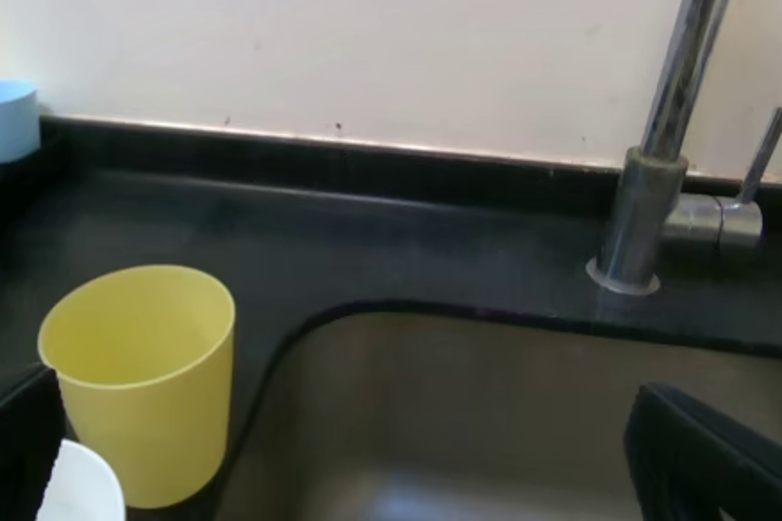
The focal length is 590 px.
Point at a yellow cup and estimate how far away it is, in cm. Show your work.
Pixel: (136, 332)
Endpoints: (111, 273), (207, 481)
Size in the image = √((207 - 111)² + (481 - 273)²) = 229 px
Physical size ≈ 10.0 cm
Distance from the camera = focal length × physical size / size in the image = 590 × 10.0 / 229 = 25.8 cm
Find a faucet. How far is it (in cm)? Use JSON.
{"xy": [657, 215], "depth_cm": 37.6}
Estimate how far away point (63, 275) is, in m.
0.403
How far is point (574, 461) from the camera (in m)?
0.375
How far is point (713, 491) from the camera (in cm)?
7.5
